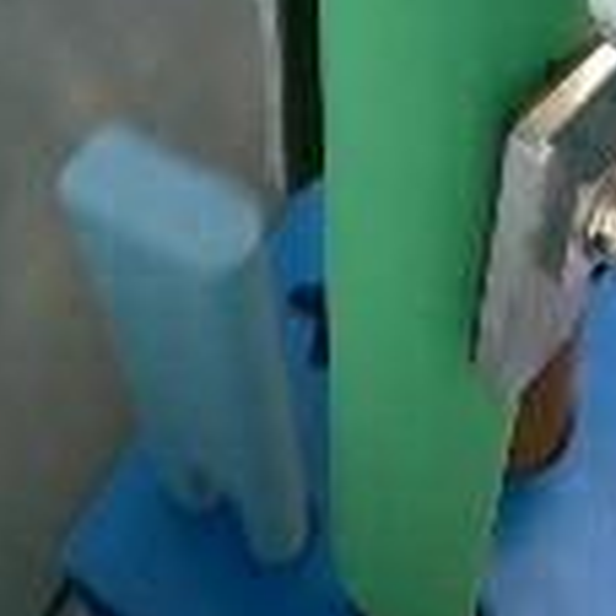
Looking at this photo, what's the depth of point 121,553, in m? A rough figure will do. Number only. 0.27
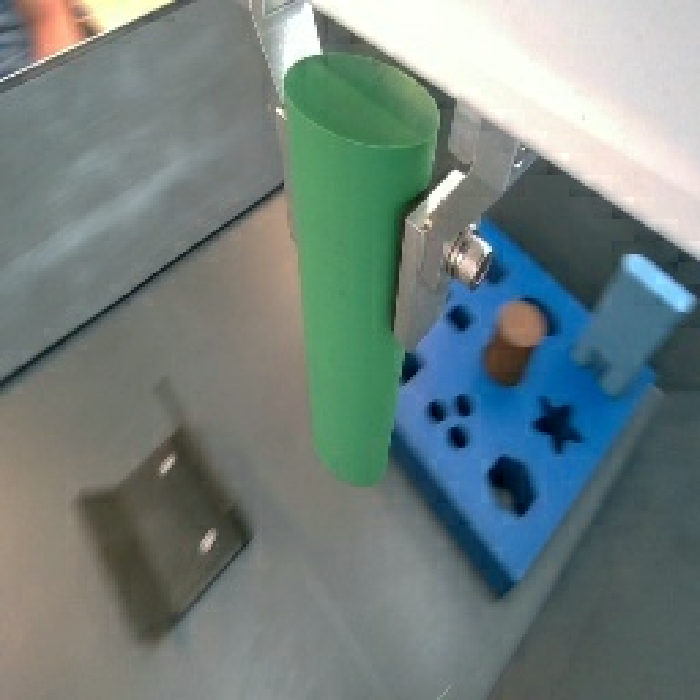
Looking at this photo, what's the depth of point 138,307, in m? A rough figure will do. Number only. 0.52
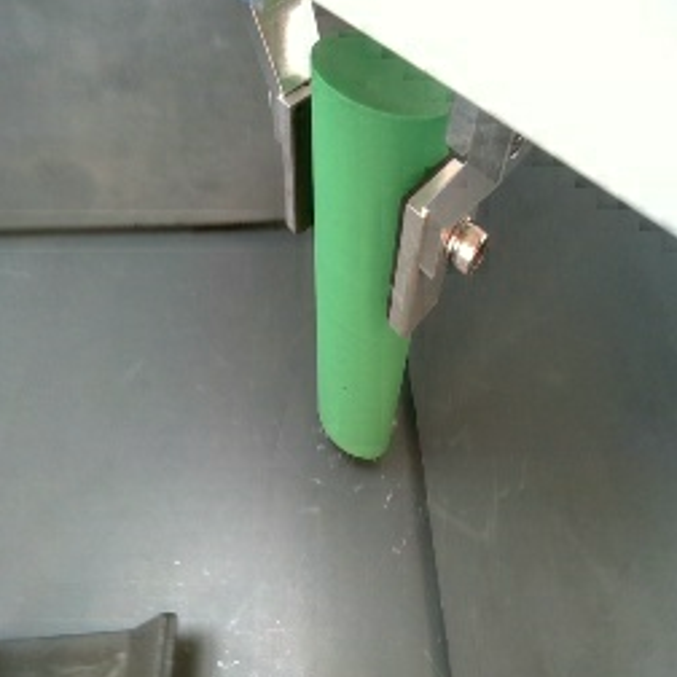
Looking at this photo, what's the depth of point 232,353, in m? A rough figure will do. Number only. 0.27
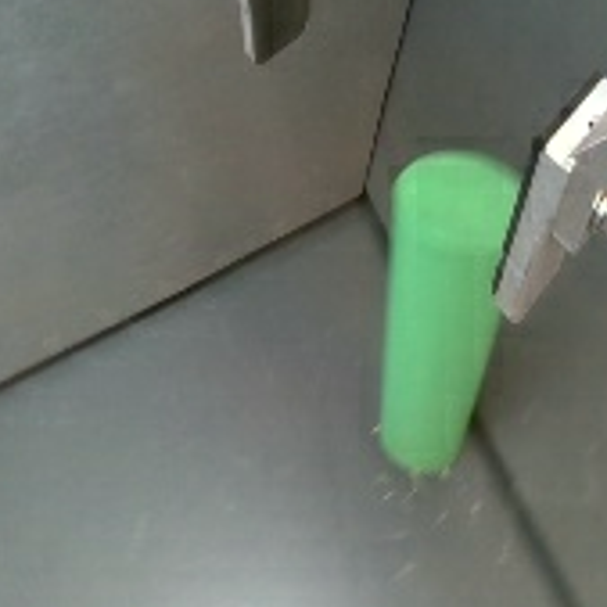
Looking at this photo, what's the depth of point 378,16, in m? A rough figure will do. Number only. 0.34
